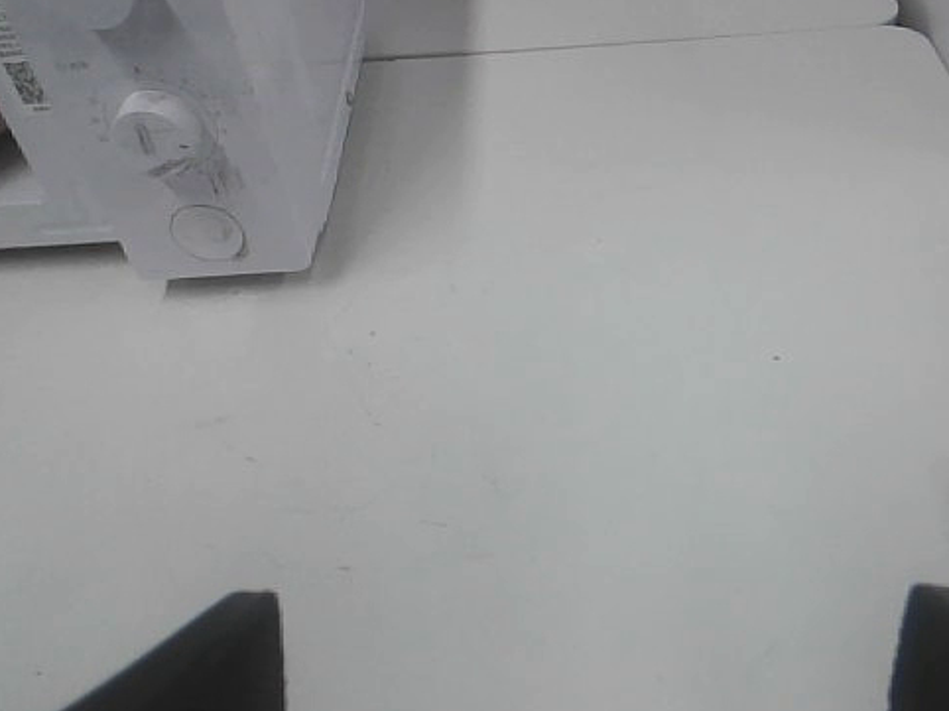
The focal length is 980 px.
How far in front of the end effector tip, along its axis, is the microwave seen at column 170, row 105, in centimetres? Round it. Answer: 36 cm
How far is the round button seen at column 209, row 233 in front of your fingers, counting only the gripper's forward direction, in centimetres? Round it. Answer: 41 cm
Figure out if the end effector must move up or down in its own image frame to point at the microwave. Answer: up
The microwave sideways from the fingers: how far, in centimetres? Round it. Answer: left by 18 cm
